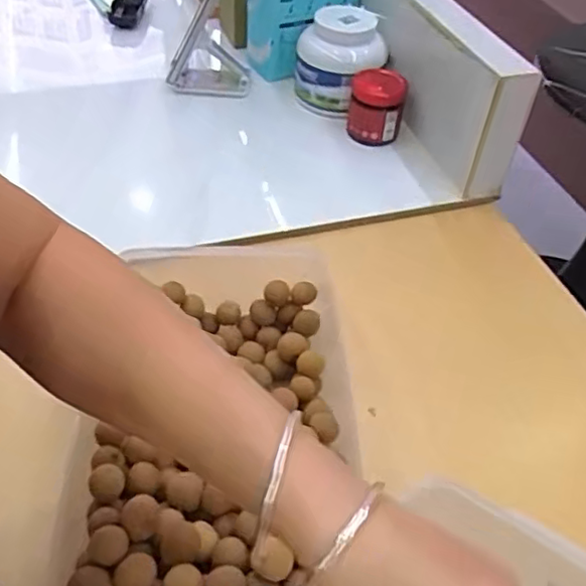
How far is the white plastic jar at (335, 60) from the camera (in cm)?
84.4
